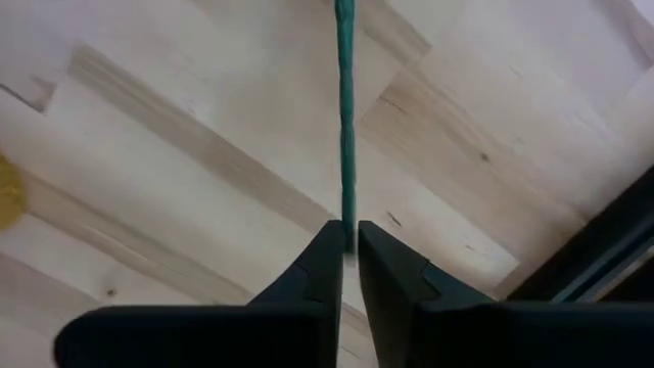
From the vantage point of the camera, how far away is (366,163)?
0.18 m

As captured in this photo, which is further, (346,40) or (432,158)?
(432,158)

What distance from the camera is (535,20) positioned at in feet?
0.55

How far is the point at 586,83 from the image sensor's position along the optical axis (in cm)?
17.8

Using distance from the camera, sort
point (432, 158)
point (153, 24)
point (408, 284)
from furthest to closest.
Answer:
point (432, 158) → point (153, 24) → point (408, 284)

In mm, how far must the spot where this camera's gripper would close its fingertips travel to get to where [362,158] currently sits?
82

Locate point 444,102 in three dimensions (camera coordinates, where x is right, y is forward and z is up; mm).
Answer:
(64, 177, 42)

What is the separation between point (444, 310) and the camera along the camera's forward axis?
0.164 ft

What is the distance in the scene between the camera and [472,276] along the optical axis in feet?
0.70

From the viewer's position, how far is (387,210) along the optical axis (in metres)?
0.20

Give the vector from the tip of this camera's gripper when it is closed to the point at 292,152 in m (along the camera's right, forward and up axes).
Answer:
(-0.028, 0.072, 0.034)

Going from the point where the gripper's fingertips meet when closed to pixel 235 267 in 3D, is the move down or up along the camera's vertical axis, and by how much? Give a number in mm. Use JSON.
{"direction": "down", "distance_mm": 34}

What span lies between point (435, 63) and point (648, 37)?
112 millimetres

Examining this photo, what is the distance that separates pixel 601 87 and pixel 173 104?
229mm

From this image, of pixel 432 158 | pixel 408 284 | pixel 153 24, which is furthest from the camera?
pixel 432 158

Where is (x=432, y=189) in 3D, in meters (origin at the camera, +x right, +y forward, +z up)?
(0.063, 0.192, -0.005)

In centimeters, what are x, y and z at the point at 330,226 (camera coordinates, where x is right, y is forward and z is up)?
(0.2, 10.1, -1.4)

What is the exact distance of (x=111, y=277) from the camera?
20.0 cm

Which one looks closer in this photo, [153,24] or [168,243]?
[153,24]

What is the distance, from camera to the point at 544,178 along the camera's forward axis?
7.64 inches

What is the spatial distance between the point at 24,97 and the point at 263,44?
4.85 inches

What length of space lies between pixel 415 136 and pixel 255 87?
0.291 feet

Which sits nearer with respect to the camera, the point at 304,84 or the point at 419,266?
the point at 419,266

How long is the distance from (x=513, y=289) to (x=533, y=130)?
10.6 centimetres

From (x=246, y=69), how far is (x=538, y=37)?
15.0cm

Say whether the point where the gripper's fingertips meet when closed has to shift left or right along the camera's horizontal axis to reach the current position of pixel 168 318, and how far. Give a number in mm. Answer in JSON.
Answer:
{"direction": "left", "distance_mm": 27}

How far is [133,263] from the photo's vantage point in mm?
197
